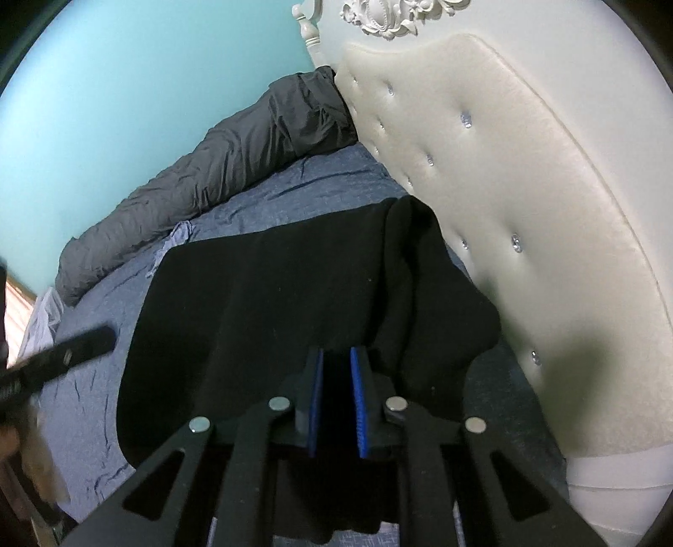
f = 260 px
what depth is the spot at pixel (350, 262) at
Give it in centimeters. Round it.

It's 15 centimeters away.

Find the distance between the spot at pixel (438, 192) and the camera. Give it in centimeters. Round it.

Its depth is about 35 centimeters.

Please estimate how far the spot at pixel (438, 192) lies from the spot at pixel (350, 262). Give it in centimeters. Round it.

It's about 29 centimeters.

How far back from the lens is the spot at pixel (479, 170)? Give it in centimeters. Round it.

The camera is 23 centimeters from the spot at pixel (479, 170).

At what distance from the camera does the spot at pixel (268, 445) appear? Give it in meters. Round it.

Its depth is about 0.06 meters.

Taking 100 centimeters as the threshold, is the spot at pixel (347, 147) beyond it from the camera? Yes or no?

no

